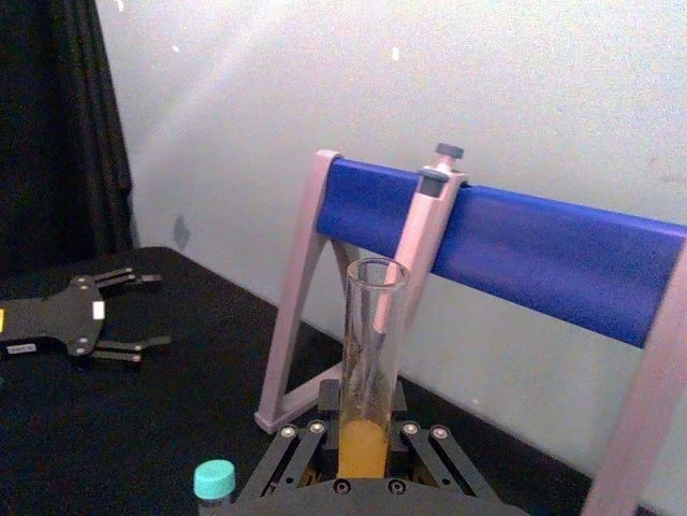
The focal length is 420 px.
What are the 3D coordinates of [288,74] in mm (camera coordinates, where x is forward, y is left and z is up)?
(535, 67, 233)

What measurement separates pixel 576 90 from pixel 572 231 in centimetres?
15.4

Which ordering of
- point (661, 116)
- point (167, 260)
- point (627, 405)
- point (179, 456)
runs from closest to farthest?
1. point (627, 405)
2. point (661, 116)
3. point (179, 456)
4. point (167, 260)

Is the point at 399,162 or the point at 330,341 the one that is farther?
the point at 330,341

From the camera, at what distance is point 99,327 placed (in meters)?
0.356

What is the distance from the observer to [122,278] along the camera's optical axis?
40.3cm

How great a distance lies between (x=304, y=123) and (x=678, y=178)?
392 mm

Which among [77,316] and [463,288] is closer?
[77,316]

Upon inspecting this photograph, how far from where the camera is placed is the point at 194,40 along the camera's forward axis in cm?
64.6

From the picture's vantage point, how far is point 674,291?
210mm

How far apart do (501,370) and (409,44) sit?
34.1 centimetres

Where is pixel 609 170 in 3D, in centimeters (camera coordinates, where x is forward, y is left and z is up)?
(33.1, -21.2, 6.9)

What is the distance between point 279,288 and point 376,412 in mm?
546

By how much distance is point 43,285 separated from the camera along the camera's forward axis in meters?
0.707

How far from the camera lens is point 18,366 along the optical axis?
490 millimetres

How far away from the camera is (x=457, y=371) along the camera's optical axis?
470 mm

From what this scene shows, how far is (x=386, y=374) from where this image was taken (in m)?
0.121

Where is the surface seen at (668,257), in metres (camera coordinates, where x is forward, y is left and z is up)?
(0.215, -0.168, 0.000)

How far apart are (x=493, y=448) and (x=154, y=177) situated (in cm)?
77.3

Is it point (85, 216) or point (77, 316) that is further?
point (85, 216)

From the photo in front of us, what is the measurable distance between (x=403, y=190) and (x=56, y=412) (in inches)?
16.18

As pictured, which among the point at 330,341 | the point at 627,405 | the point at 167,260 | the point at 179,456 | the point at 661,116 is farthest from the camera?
the point at 167,260

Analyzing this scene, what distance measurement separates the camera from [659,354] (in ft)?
0.704
